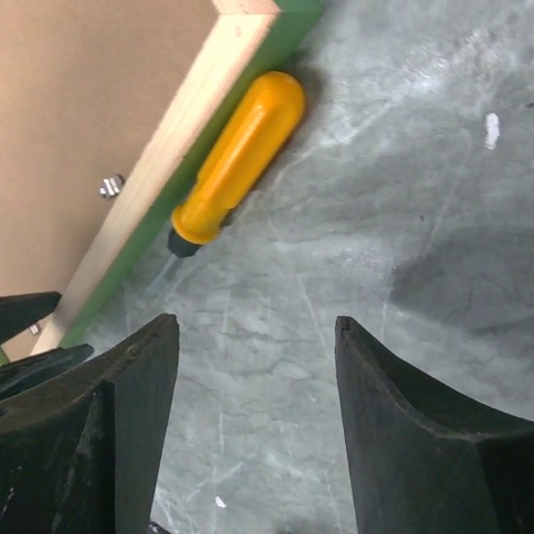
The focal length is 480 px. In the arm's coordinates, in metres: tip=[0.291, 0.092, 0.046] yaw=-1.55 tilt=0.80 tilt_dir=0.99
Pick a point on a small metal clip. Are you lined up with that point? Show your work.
Small metal clip: pixel (112, 184)
Going straight down, the gripper lands at: (321, 284)
Offset right in the picture ≈ -0.102 m
Offset up in the picture ≈ 0.021 m
Picture right, in the arm's axes = (cos(yaw), sin(yaw)) = (cos(-1.55), sin(-1.55)) = (0.021, -1.000)
Picture up, in the arm's axes = (-sin(yaw), cos(yaw)) = (1.000, 0.021)
Move = offset right × picture right + offset up × picture up = -0.102 × (0.021, -1.000) + 0.021 × (1.000, 0.021) = (0.019, 0.102) m
Goal = tip + move = (0.291, 0.092) + (0.019, 0.102) = (0.310, 0.194) m
Distance to move = √(0.019² + 0.102²) = 0.104 m
Lined up (within 0.02 m)? 0.104 ≥ 0.02, so no
